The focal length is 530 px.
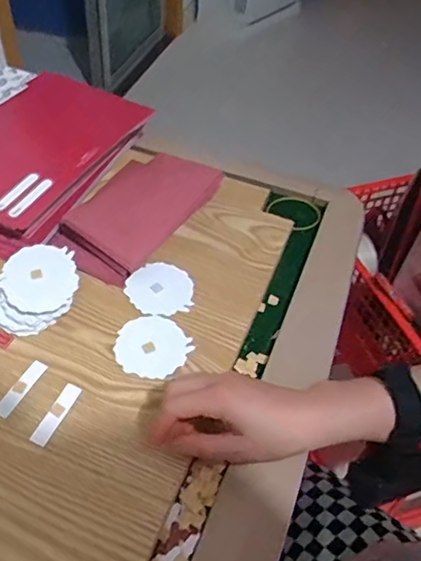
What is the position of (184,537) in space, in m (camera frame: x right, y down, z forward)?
(-0.020, 0.194, 0.394)

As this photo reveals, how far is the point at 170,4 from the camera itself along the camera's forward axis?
196.9 centimetres

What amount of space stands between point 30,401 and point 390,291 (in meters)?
0.50

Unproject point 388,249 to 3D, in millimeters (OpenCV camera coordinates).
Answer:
(285, -49, 882)

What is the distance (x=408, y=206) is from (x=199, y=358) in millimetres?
486

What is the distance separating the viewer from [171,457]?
1.375 feet

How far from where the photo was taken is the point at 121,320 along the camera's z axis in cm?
50.3

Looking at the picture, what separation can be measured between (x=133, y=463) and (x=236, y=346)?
0.489 ft

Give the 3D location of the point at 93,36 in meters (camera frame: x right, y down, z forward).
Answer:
(-0.405, -0.838, 1.804)

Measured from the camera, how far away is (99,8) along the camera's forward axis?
1693 millimetres

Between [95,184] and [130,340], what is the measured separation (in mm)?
227

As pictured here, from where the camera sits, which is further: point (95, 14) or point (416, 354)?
point (95, 14)

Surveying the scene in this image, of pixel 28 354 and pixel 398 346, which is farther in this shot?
pixel 398 346

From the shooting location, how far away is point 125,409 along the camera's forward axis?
0.45 m

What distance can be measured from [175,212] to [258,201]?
0.10 metres

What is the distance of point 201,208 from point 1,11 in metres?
0.94

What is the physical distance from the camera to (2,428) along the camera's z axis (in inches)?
16.70

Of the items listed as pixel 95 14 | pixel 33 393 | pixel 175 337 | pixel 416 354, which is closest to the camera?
pixel 33 393

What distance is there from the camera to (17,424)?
0.43 m

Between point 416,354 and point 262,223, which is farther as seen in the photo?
point 416,354

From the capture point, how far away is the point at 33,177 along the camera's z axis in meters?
0.55

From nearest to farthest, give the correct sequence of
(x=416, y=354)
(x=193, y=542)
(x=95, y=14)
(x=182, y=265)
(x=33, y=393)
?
(x=193, y=542) < (x=33, y=393) < (x=182, y=265) < (x=416, y=354) < (x=95, y=14)

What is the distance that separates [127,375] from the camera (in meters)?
0.47
